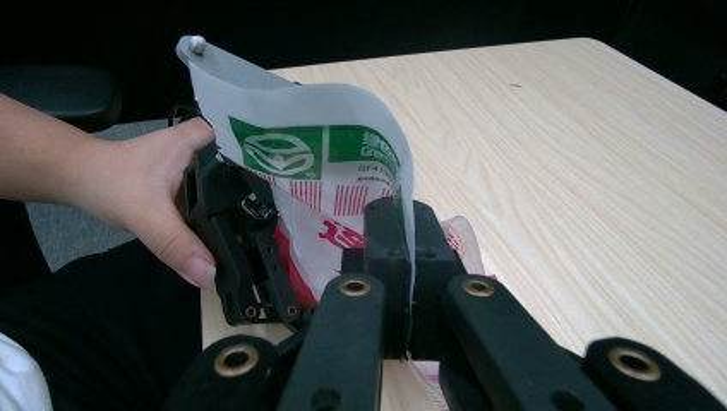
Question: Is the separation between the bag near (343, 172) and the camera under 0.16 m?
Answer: yes

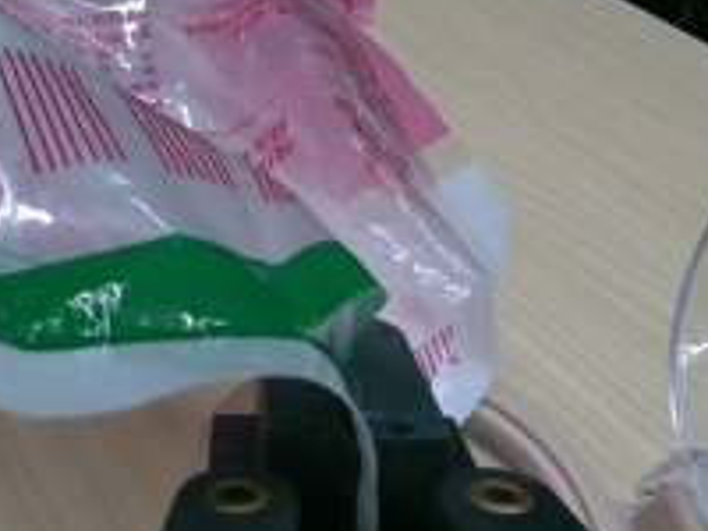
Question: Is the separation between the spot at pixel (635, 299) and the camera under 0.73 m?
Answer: yes

